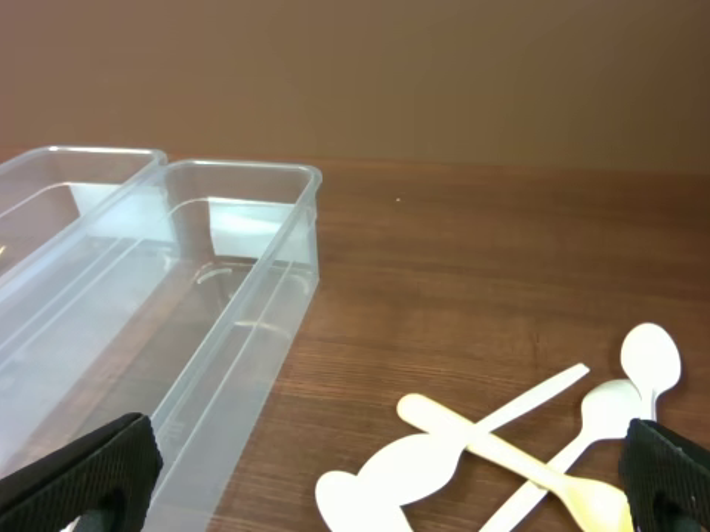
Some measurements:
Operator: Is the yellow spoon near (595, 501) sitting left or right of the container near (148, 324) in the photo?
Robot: right
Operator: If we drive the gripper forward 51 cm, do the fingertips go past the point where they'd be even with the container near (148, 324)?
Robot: yep
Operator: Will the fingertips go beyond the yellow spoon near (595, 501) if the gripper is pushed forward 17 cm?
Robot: yep
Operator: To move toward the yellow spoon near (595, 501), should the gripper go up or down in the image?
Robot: down
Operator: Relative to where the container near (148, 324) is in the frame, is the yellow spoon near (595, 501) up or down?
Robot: down
